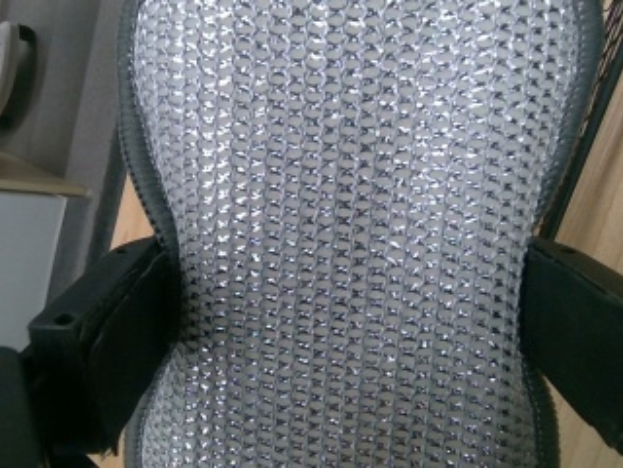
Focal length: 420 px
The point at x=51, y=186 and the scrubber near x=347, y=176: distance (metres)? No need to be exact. 1.42 m
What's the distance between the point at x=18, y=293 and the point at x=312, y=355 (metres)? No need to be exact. 1.52 m
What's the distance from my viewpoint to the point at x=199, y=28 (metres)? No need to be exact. 0.08 m
